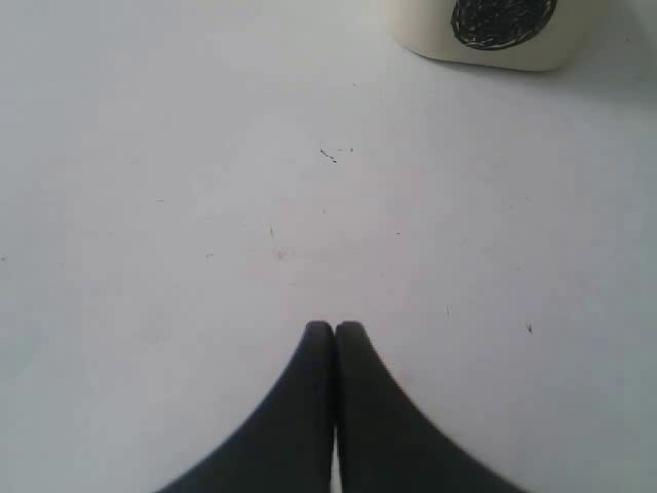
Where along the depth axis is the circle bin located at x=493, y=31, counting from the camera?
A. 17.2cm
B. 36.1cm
B.
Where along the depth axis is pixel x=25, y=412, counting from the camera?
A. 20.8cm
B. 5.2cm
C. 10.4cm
A.
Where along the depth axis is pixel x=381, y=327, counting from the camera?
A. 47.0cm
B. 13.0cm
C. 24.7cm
C.
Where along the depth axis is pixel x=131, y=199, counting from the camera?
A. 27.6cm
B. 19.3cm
A.
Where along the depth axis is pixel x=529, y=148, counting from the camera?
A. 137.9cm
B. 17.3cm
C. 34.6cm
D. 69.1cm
C.
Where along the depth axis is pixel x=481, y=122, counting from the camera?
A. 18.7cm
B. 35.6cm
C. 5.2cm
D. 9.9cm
B.
